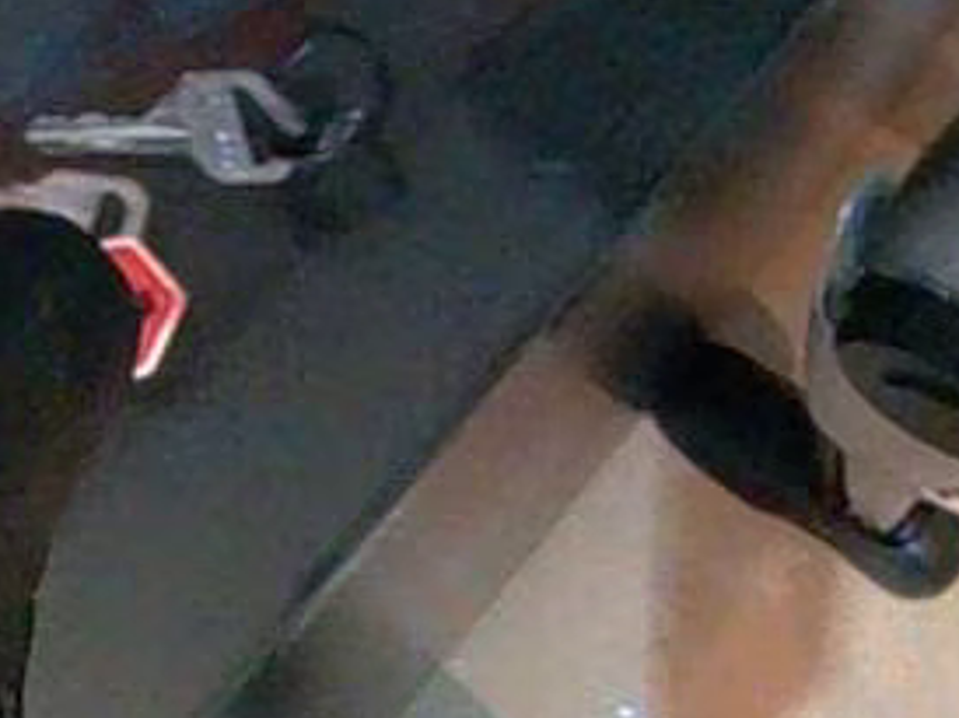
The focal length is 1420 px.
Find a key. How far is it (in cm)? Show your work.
Pixel: (194, 124)
Edge pixels: (29, 127), (306, 127)
Size in the image = 306 − 29 = 277 px
Actual size ≈ 4.6 cm
Distance = focal length × actual size ÷ size in the image = 1420 × 4.6 ÷ 277 = 23.6 cm
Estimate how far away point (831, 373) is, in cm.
47.2
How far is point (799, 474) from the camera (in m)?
0.695
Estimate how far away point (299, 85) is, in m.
0.224
